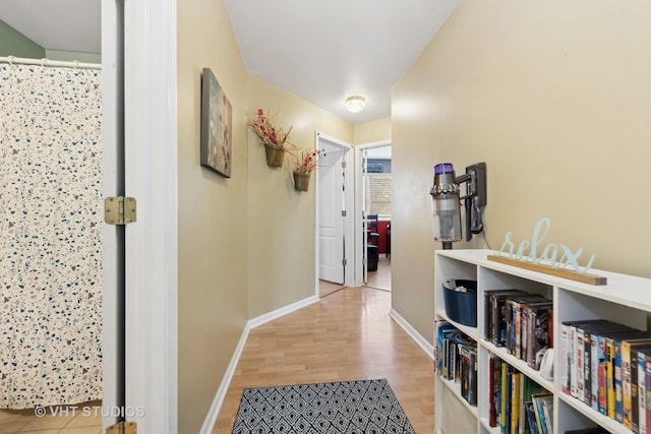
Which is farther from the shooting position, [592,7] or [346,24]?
[346,24]

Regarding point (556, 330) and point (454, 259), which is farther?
point (454, 259)

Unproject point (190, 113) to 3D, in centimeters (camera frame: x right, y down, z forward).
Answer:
(-61, -47, 119)

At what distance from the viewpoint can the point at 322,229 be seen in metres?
4.30

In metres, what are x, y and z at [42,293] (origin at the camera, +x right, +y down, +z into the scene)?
(-1.54, 0.41, 1.44)

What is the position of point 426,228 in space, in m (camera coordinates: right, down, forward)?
(0.83, 0.09, 2.17)

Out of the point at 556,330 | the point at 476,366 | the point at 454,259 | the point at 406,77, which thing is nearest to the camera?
the point at 556,330

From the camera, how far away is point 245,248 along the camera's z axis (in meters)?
2.43

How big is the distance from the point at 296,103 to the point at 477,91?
6.76 ft

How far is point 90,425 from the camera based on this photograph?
141 cm

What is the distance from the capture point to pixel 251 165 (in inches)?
102

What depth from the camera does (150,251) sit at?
919mm

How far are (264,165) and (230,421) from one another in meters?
2.09

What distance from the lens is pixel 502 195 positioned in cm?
139

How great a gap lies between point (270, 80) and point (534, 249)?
2.71 m

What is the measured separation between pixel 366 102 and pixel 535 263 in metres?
2.81

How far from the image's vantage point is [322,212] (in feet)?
14.0

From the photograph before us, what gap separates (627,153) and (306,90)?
8.94ft

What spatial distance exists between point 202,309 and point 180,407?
0.40 meters

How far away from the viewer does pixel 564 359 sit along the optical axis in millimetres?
750

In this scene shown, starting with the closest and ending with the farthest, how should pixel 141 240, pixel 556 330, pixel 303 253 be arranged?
1. pixel 556 330
2. pixel 141 240
3. pixel 303 253

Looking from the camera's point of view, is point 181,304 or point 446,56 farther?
point 446,56

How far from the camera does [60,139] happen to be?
4.70 feet
